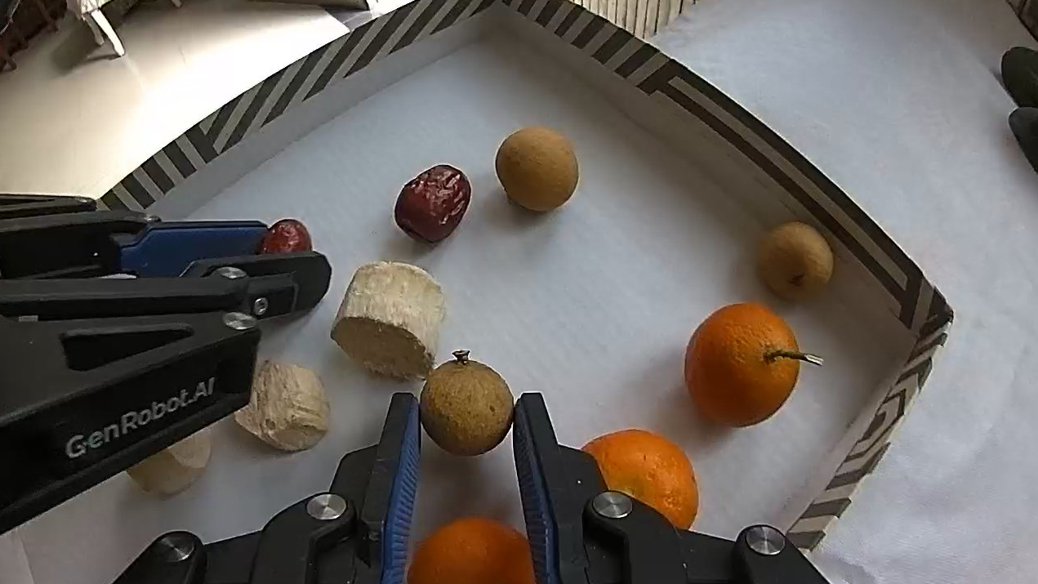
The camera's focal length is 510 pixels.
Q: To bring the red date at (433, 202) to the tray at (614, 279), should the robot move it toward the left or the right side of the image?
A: Right.
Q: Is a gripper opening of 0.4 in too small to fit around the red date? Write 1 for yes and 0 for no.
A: 1
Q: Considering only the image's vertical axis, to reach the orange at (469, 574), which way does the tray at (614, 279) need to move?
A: Down.
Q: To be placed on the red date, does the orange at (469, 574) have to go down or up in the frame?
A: Up.
